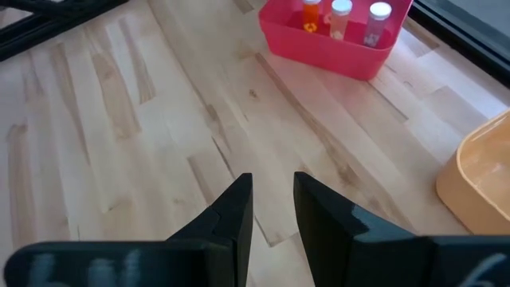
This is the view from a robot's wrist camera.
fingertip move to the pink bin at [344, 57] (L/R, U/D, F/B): right 10.8 centimetres, then up 4.1 centimetres, then forward 26.4 centimetres
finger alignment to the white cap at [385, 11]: right 15.8 centimetres, then up 9.7 centimetres
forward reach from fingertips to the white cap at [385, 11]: 27.5 centimetres
